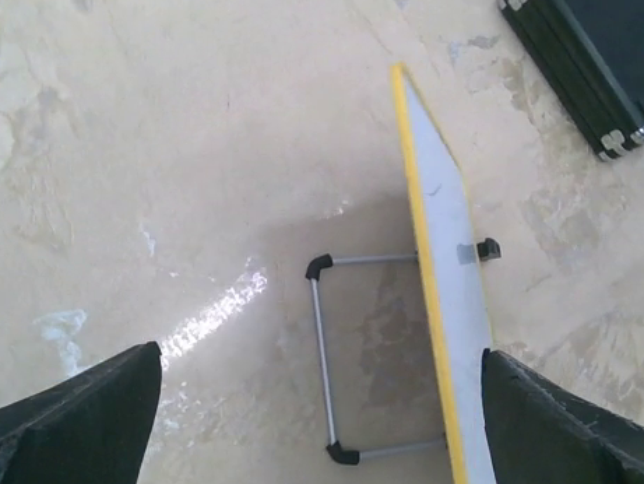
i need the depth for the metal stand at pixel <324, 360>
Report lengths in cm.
About 41.3 centimetres.

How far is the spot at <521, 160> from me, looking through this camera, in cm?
About 52.5 centimetres.

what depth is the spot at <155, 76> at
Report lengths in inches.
About 17.4 inches.

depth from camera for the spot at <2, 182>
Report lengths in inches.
About 15.2 inches.

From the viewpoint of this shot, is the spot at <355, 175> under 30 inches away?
Yes.

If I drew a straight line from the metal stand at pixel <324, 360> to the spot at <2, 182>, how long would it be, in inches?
About 10.2 inches.

